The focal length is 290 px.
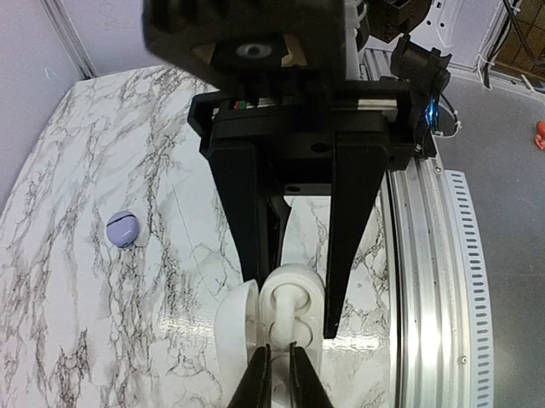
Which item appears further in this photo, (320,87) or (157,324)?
(157,324)

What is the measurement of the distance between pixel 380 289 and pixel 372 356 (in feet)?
0.261

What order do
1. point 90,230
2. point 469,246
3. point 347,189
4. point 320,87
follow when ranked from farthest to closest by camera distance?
point 90,230 > point 469,246 > point 347,189 > point 320,87

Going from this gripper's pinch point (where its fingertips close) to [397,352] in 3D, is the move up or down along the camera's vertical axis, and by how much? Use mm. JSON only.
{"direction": "down", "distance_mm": 108}

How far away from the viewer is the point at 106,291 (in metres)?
0.327

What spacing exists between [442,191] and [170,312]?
0.403m

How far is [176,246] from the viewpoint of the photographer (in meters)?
0.354

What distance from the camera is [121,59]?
0.606 meters

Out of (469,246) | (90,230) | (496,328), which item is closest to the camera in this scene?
(496,328)

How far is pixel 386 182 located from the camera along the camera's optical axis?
0.385m

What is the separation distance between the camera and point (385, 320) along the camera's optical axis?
297 mm

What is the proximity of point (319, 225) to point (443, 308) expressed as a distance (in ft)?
0.624

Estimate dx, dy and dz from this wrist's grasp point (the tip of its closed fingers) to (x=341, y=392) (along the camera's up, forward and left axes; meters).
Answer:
(-0.144, 0.170, -0.067)

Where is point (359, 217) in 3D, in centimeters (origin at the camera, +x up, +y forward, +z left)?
(-0.3, 10.0, -2.9)

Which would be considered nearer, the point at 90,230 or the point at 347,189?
the point at 347,189

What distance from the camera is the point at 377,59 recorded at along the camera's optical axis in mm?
531

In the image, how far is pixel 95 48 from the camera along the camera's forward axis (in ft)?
1.866

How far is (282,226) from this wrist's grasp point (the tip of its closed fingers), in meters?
0.070

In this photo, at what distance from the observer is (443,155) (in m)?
0.406

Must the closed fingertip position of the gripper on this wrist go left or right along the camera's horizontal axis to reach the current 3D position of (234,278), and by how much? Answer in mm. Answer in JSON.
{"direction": "left", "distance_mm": 52}

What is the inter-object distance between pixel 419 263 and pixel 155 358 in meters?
0.342

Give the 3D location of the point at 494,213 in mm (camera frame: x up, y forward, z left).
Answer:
(-6, 354, -331)

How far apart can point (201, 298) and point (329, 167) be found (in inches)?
9.88

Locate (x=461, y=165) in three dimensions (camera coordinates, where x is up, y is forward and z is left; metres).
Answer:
(0.072, 0.397, -0.296)

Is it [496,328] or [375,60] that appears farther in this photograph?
[375,60]

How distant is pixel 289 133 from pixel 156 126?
0.436m

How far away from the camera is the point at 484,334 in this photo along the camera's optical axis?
27.6 cm
